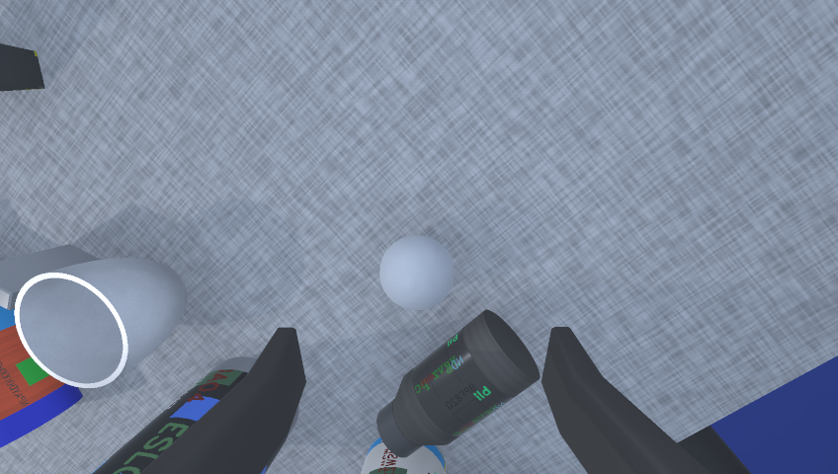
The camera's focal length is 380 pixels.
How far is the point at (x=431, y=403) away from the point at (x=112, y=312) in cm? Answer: 16.7 cm
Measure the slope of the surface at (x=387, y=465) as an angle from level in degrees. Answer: 90°
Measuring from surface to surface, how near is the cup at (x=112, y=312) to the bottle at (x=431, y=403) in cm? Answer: 13.3 cm
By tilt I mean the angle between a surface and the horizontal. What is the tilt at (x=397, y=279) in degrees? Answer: 22°
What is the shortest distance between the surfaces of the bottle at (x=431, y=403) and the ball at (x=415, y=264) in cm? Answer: 2.0 cm
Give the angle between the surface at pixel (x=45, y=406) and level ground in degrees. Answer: 80°
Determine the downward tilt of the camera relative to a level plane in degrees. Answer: 74°
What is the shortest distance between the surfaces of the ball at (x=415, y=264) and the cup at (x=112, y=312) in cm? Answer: 12.7 cm
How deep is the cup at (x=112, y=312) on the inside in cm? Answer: 5.4 cm
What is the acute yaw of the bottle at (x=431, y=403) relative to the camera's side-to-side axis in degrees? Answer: 45°
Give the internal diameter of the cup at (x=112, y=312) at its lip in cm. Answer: 6.0 cm
